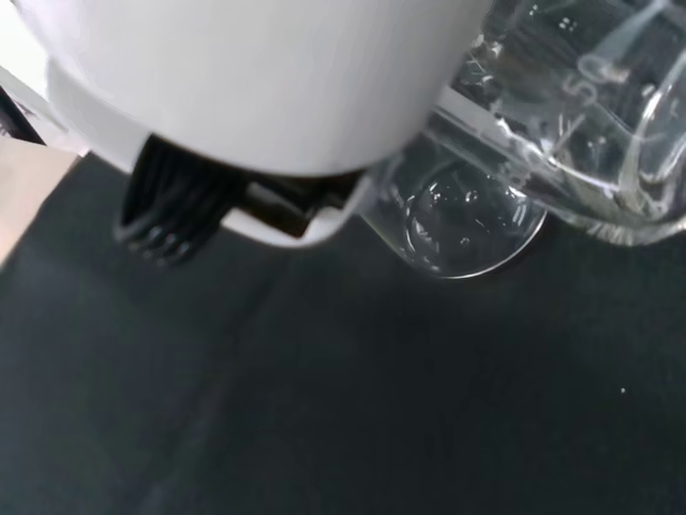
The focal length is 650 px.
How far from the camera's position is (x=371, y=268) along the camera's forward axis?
0.850 ft

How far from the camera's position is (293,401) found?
0.813 ft

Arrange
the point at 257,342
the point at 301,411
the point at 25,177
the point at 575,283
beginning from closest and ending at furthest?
the point at 575,283 < the point at 301,411 < the point at 257,342 < the point at 25,177

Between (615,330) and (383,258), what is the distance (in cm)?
9.4

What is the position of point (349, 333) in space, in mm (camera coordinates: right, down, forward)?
(2, 28, 249)

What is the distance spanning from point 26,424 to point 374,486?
0.703 feet

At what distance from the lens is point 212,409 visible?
26.9cm

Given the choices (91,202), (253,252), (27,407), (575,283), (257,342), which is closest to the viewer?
(575,283)

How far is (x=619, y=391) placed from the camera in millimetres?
185

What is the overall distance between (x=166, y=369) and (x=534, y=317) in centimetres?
16.9

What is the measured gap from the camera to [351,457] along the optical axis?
222 mm

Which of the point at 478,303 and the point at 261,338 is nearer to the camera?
the point at 478,303

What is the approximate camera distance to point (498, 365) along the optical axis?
0.686ft

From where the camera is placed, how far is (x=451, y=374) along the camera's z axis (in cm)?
21.6

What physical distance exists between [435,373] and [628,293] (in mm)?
65

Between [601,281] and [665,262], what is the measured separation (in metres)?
0.018

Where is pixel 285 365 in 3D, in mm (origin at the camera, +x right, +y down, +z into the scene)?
(-24, 42, 259)

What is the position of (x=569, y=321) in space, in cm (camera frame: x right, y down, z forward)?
(6.9, 1.9, 20.3)

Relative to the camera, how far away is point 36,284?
401mm

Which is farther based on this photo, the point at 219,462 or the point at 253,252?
the point at 253,252

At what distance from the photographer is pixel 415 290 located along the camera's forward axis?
9.52 inches

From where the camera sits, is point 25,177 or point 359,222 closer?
point 359,222

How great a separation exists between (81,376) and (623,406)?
25.7cm
